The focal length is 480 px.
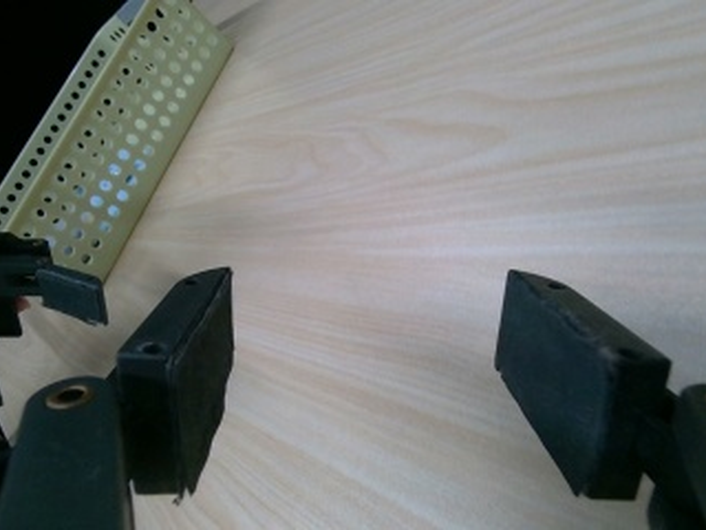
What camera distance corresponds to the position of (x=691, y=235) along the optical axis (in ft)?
0.412

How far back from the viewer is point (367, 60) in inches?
10.54

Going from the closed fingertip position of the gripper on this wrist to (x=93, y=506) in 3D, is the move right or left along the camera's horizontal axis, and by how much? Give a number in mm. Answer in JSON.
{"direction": "left", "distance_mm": 27}

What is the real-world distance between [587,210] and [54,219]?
364 mm

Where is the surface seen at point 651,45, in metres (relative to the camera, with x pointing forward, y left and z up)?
(0.157, -0.094, 0.069)

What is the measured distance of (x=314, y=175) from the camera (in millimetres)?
251

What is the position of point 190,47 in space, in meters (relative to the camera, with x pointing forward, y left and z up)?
(0.411, 0.143, 0.192)

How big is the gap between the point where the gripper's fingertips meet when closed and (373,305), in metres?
0.071

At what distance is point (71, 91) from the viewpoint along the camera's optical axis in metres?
0.514

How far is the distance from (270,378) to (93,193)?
26.1 cm

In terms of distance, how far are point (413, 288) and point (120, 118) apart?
0.318 metres

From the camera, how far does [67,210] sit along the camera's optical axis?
357 millimetres

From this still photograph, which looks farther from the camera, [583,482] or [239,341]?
[239,341]

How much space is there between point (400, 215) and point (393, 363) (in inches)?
2.45

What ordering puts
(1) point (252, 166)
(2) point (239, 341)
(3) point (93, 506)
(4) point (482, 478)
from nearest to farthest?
(3) point (93, 506)
(4) point (482, 478)
(2) point (239, 341)
(1) point (252, 166)

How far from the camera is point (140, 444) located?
0.223 ft

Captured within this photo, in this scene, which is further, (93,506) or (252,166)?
(252,166)

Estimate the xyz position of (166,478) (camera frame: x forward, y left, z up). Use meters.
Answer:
(0.070, 0.028, -0.032)

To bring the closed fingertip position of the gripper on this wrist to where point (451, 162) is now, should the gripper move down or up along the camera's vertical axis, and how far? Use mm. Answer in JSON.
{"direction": "up", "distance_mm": 49}

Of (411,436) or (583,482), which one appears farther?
(411,436)

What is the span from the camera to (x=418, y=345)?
0.163m

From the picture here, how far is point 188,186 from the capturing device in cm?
35.8

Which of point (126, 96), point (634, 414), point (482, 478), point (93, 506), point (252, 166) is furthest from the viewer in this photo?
point (126, 96)

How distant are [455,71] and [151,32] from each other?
0.997ft

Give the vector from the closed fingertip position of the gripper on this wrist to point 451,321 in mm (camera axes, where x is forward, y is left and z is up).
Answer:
(46, -31, -10)

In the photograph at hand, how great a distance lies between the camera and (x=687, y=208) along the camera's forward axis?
129 mm

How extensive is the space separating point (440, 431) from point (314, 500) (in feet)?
0.170
